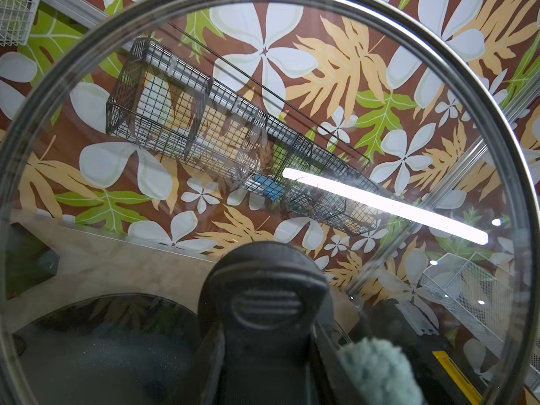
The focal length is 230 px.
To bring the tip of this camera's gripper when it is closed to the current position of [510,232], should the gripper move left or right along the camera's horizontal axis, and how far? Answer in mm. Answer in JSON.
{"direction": "right", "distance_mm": 120}

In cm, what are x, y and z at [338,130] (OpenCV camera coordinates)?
(17.5, -17.4, 58.1)

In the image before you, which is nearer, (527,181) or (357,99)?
(527,181)

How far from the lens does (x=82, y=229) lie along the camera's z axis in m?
0.512

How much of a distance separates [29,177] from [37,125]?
1.698ft

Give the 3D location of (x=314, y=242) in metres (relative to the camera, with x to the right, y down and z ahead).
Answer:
(0.156, 0.130, 0.800)

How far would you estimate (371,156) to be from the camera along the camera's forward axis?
2.140ft

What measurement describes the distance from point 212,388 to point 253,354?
0.016 m

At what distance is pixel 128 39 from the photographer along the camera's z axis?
0.341 ft

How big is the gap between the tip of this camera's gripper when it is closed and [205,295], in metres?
0.035

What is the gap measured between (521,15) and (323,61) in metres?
0.535

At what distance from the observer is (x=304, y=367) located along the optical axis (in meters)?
0.078

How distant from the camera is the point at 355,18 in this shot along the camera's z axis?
0.103 metres

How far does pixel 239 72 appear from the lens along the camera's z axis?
45.7 cm

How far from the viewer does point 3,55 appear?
0.360 m

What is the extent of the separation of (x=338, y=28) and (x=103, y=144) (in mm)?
530

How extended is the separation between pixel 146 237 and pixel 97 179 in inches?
7.08

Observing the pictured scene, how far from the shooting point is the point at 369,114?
57.9 centimetres

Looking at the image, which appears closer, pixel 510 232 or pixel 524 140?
pixel 510 232

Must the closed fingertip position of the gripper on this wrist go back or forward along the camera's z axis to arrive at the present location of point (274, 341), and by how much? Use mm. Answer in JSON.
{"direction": "back", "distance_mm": 20}

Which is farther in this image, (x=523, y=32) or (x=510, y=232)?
(x=523, y=32)

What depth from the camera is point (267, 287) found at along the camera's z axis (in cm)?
6.8

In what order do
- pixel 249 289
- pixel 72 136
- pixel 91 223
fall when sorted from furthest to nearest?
1. pixel 91 223
2. pixel 72 136
3. pixel 249 289

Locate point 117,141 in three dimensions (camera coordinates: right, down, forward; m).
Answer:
(-0.315, -0.119, 0.464)

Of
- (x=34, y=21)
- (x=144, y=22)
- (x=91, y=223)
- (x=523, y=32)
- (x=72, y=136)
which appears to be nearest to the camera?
(x=144, y=22)

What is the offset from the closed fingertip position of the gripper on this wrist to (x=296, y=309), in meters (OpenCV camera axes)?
(0.009, -0.018, -0.024)

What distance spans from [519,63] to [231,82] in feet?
2.631
